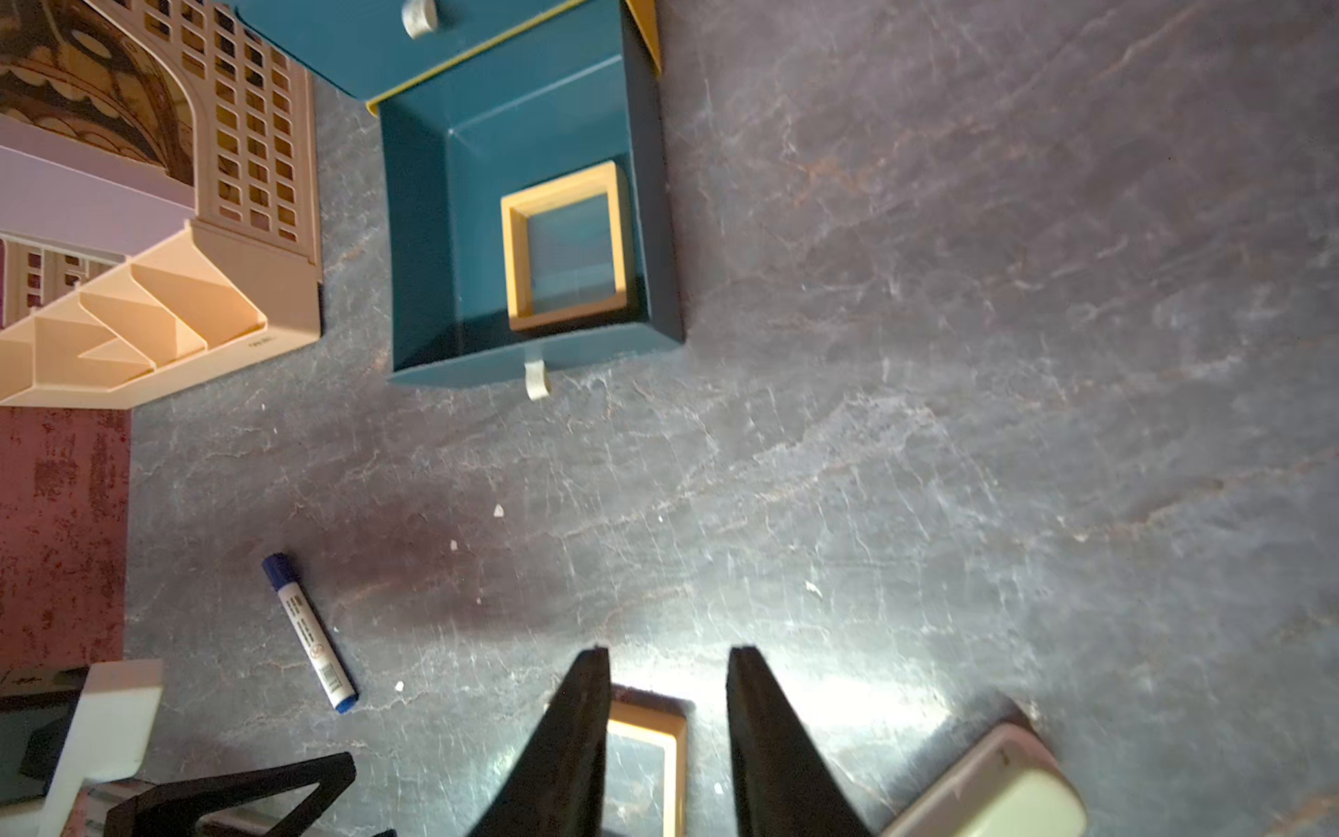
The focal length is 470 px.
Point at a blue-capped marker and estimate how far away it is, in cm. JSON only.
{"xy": [310, 632], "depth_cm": 38.8}
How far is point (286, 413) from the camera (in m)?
0.435
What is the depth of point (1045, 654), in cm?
22.5
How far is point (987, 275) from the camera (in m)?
0.244
